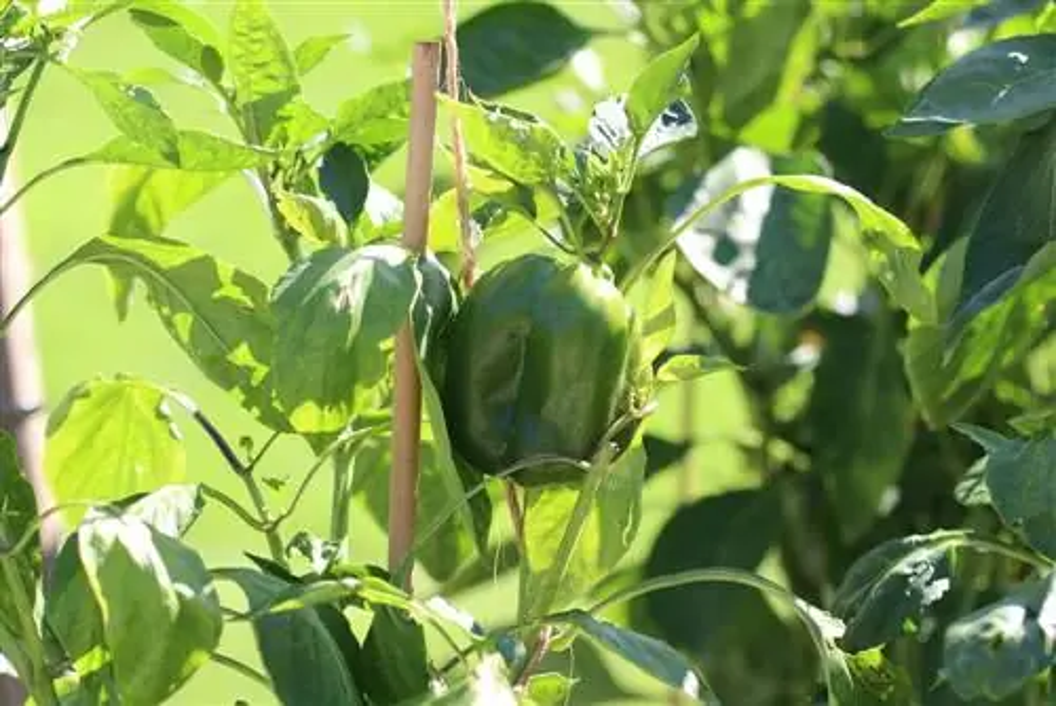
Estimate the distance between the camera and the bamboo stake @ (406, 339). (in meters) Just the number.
1.36
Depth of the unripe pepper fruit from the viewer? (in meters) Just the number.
1.35
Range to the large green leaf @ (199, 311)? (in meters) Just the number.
1.42
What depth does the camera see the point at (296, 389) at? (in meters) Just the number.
1.29
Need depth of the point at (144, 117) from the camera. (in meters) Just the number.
1.34
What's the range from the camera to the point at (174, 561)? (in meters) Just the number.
1.25
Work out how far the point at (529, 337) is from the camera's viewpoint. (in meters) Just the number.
1.34
